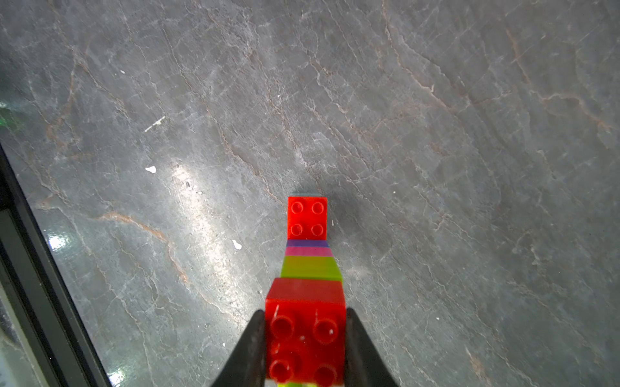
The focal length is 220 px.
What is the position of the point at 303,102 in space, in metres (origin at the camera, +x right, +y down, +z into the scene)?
(0.000, -0.088, 0.225)

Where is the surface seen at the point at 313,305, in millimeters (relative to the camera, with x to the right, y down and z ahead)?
(3, 41, 84)

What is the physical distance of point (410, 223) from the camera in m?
0.231

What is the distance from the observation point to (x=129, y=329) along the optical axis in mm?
237

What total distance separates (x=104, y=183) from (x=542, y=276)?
477mm

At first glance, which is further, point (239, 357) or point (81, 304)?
point (81, 304)

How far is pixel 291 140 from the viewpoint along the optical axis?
0.227 m

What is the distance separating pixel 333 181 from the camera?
22.9cm

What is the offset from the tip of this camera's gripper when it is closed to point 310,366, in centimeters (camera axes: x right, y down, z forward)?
(0.2, 1.1, -1.3)

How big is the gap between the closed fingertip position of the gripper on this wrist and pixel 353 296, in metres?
0.158

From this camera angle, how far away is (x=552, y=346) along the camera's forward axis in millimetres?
236

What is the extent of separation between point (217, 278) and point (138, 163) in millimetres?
141

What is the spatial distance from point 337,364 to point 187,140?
8.98 inches

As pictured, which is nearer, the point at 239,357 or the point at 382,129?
the point at 239,357

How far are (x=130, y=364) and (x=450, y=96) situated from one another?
43.6 centimetres

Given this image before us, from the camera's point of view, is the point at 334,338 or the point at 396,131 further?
the point at 396,131

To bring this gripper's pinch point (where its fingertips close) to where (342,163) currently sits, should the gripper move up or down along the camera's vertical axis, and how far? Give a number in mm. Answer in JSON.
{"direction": "up", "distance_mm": 80}

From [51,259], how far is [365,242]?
1.113 ft

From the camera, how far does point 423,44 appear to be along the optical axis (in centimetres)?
22.2

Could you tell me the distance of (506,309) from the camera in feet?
0.769

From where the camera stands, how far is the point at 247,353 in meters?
0.068

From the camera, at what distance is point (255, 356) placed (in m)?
0.069

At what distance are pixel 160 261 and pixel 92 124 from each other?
15.2cm

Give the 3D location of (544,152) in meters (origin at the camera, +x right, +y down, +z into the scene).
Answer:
(0.252, -0.040, 0.226)

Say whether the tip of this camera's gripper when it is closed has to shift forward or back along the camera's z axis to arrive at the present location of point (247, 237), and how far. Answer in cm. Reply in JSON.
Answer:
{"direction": "forward", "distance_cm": 13.6}
